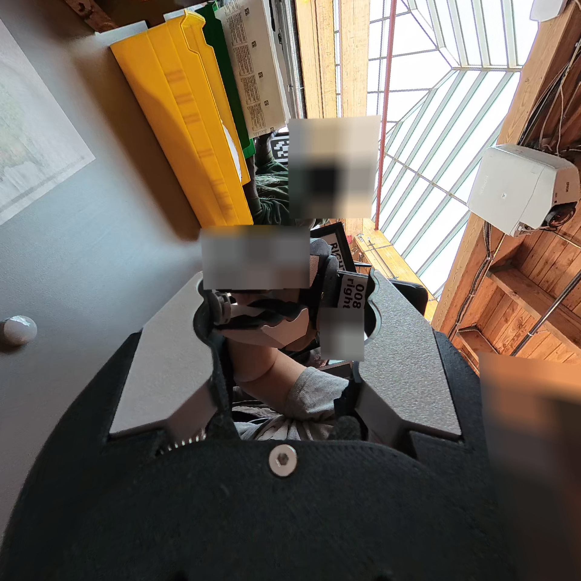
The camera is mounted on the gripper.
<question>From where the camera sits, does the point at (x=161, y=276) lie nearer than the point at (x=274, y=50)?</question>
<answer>Yes</answer>
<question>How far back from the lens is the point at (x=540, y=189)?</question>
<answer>~1628 mm</answer>
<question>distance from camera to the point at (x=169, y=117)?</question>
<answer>~345 mm</answer>
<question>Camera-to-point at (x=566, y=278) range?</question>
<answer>~2404 mm</answer>
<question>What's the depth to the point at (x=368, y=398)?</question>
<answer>~68 mm</answer>
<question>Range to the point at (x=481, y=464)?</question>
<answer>~53 mm</answer>
